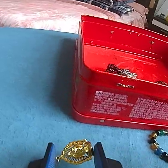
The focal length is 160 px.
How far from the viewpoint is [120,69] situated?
248 millimetres

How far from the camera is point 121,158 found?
0.482 feet

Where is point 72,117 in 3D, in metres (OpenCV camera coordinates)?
(-0.012, 0.037, 0.179)

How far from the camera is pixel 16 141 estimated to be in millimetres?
139

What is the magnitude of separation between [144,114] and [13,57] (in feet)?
0.74

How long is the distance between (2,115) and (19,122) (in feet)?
0.07

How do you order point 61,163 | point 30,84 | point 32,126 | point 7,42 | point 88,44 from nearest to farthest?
1. point 61,163
2. point 32,126
3. point 30,84
4. point 7,42
5. point 88,44

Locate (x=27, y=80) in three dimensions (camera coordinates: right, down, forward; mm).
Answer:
(-78, -7, 218)

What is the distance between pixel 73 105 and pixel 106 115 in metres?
0.04

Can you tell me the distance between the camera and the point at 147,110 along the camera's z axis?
0.16 meters

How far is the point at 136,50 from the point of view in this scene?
1.182ft

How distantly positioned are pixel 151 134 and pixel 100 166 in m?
0.12

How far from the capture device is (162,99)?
15.4 centimetres

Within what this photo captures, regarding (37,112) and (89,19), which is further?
(89,19)

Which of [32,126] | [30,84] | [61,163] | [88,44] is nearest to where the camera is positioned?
[61,163]

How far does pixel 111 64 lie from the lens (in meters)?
0.26

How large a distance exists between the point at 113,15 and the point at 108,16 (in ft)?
0.31

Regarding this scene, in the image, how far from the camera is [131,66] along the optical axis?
313mm

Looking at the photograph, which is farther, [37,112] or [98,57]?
[98,57]

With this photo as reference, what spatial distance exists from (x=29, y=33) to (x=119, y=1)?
109.2cm

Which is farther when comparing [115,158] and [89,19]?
[89,19]

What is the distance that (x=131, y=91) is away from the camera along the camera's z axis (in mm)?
148

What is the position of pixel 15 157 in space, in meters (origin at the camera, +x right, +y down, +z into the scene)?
(-0.061, 0.065, 0.125)
